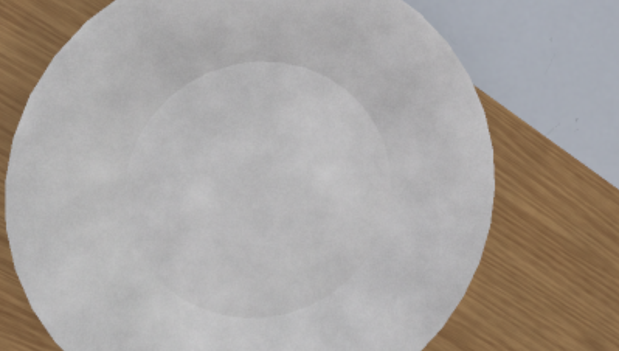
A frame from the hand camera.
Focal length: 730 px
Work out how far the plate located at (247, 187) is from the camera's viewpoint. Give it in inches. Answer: Roughly 14.5 in.
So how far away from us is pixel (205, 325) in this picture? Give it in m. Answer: It's about 0.381 m away.
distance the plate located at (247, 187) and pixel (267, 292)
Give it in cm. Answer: Estimated: 5.8 cm.
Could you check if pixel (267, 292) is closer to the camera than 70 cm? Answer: Yep.
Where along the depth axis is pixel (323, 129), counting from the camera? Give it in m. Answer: It's about 0.367 m away.
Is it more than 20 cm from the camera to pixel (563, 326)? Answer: Yep.
